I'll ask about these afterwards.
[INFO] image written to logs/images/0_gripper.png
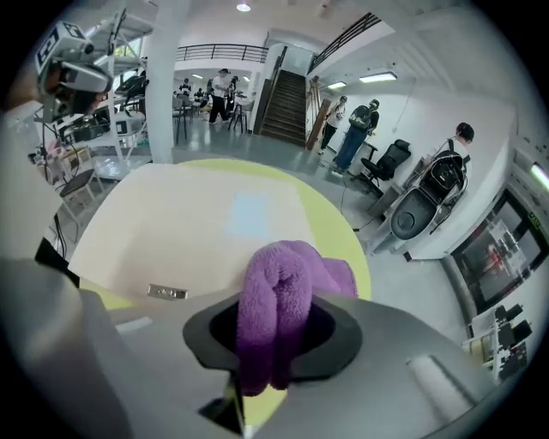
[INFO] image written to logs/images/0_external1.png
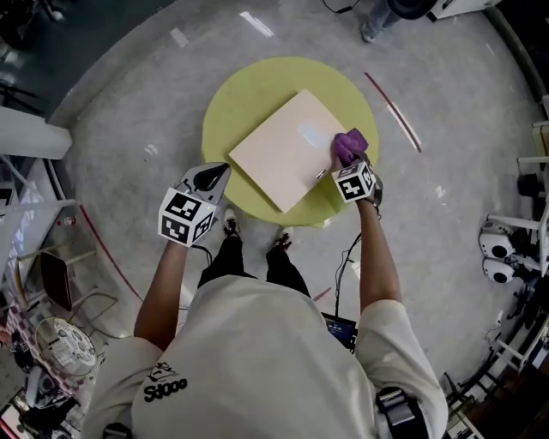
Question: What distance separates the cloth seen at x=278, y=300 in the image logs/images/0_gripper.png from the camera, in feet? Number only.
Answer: 0.2

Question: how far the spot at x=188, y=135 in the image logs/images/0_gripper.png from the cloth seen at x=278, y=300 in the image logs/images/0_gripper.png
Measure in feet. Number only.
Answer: 9.0

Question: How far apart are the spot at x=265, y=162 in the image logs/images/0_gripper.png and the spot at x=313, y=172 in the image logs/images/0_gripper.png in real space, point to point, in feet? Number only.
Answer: 2.3

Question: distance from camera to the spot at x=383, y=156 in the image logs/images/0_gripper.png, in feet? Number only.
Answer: 6.0

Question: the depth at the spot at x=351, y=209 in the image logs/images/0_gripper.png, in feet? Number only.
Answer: 6.1

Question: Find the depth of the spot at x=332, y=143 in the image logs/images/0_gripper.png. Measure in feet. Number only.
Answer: 12.2

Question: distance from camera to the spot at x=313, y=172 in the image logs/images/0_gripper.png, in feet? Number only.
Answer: 5.8

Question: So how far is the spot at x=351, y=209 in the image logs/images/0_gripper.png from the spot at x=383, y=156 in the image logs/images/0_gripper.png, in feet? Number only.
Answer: 4.2

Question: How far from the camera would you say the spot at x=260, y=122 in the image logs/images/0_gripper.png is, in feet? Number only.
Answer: 8.1

